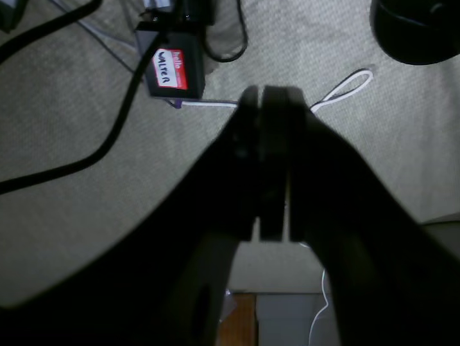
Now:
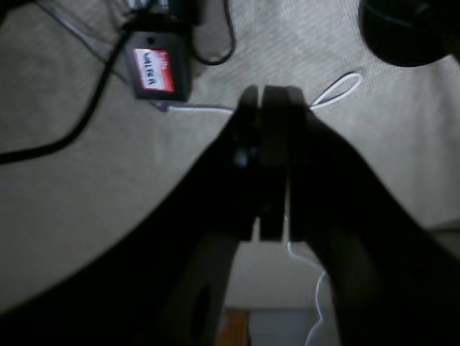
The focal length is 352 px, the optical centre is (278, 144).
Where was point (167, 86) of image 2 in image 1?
[181, 84]
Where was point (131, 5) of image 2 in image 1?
[146, 4]
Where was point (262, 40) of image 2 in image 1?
[274, 37]
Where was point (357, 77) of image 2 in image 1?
[368, 74]
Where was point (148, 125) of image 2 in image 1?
[161, 119]
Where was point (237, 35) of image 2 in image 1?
[249, 33]
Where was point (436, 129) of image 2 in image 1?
[445, 125]
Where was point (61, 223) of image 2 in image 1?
[76, 211]
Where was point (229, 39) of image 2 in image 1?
[241, 37]
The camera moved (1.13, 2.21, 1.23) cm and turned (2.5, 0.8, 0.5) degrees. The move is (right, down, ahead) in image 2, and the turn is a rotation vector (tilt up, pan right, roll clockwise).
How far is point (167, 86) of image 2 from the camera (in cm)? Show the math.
In image 1: (181, 84)
Lens distortion: small
With the camera's turn undone = (181, 84) rotated by (-2.5, -0.8, -0.5) degrees = (176, 100)
Disparity in y = 100 - 86 = 14 px
Pixels from centre = 100 - 144 = -44 px
Depth = (focal length · move down - pixels from centre · move ahead) / disparity = (352 · 2.21 - (-44) · 1.23) / 14 = (777.92 - (-54.12)) / 14 = 832.04 / 14 = 59.4 cm
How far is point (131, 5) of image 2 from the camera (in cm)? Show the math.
In image 1: (146, 4)
Lens distortion: small
With the camera's turn undone = (146, 4) rotated by (-2.5, -0.8, -0.5) degrees = (141, 22)
Disparity in y = 22 - 5 = 17 px
Pixels from centre = 22 - 144 = -122 px
Depth = (focal length · move down - pixels from centre · move ahead) / disparity = (352 · 2.21 - (-122) · 1.23) / 17 = (777.92 - (-150.06)) / 17 = 927.98 / 17 = 54.6 cm
